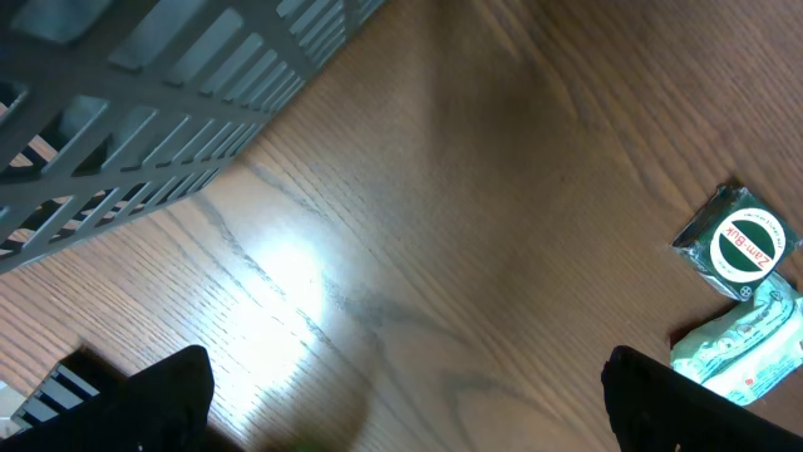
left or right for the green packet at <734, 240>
right
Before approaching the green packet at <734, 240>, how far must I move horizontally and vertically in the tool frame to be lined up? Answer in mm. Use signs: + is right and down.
[244, 68]
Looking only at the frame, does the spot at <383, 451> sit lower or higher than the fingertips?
lower
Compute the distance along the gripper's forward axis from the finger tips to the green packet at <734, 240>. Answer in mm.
193
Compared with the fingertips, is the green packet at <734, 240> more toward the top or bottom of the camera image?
top
